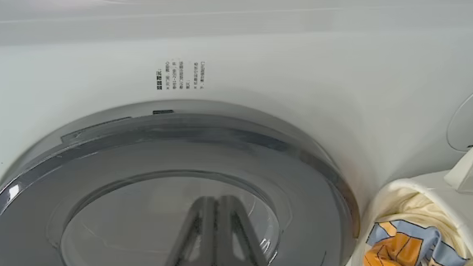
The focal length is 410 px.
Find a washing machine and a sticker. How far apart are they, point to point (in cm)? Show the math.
Washing machine: pixel (53, 78), depth ~ 38.1 cm
Sticker: pixel (177, 73), depth ~ 39.5 cm
Offset in the image plane ~ 11.6 cm
Depth offset = 39.5 - 38.1 = 1.4 cm
Total distance = sqrt(offset in the image plane**2 + depth offset**2) = sqrt(11.6**2 + 1.4**2) = 11.7 cm
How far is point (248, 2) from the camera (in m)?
0.435
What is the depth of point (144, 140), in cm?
39.3
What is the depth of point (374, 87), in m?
0.440
